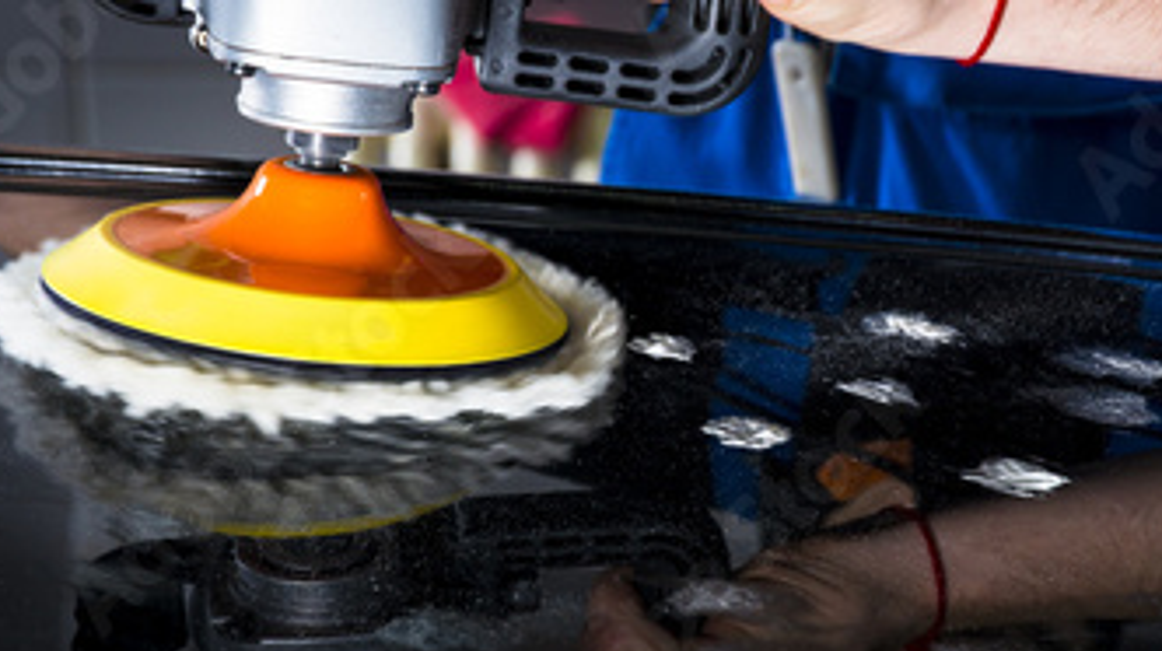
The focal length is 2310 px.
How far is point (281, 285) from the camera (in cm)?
67.6
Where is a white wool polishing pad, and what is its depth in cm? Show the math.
Location: (306, 397)
Edges: (5, 348), (614, 369)
Apparent size = sqrt((614 - 5)^2 + (369 - 348)^2) = 609 px
Real size ≈ 17.5 cm
Distance from the camera = focal length * real size / apparent size = 2310 * 17.5 / 609 = 66.4 cm
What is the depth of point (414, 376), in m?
0.67
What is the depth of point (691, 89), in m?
0.73
